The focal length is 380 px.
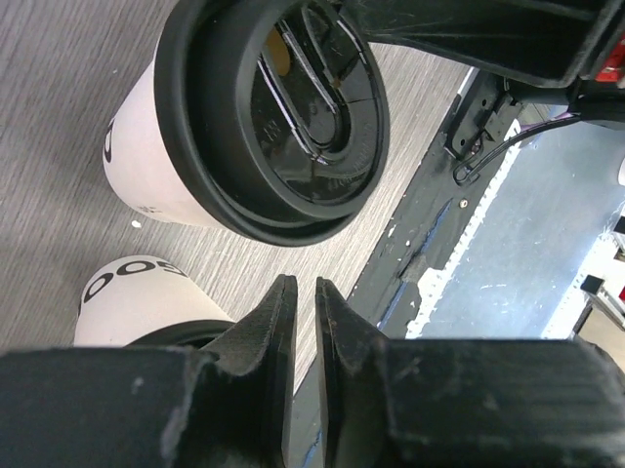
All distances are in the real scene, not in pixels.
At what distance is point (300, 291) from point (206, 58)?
0.229 metres

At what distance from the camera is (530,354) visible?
0.113ft

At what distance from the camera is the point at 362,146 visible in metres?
0.138

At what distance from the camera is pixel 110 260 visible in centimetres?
22.1

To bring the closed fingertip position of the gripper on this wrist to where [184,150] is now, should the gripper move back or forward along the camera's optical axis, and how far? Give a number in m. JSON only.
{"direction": "back", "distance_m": 0.050}

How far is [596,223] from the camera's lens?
1.947ft

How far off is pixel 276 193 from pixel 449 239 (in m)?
0.324

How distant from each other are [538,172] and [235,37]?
1.482 ft

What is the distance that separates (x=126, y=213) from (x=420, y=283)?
283 mm

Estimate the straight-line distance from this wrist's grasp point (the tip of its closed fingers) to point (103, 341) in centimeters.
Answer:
8.3

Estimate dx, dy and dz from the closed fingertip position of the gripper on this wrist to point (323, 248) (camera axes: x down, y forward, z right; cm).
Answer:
(-0.9, 15.9, 1.2)

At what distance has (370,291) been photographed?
357mm

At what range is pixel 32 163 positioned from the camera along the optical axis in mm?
185

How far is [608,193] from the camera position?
58.3 centimetres

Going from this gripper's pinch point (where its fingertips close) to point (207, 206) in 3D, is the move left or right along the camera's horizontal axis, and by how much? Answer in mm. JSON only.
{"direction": "left", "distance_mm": 26}

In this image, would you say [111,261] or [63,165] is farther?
[111,261]

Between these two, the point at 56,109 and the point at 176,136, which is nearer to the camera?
the point at 176,136

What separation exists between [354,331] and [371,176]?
0.067 metres

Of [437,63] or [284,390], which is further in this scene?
[437,63]

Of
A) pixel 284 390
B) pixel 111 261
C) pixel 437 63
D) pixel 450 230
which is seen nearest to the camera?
pixel 284 390

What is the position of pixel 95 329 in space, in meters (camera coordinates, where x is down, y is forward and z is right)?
(0.040, 0.161, -0.093)

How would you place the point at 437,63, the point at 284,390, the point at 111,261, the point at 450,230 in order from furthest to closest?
1. the point at 450,230
2. the point at 437,63
3. the point at 111,261
4. the point at 284,390

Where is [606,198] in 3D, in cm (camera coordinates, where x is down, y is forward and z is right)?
(-5.8, 58.5, 45.3)

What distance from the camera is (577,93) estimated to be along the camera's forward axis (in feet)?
0.932

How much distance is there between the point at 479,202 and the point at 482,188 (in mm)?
15

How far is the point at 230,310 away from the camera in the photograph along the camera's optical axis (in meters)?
0.279

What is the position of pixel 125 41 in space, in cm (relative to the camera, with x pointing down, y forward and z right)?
(-9.7, 18.9, -9.4)
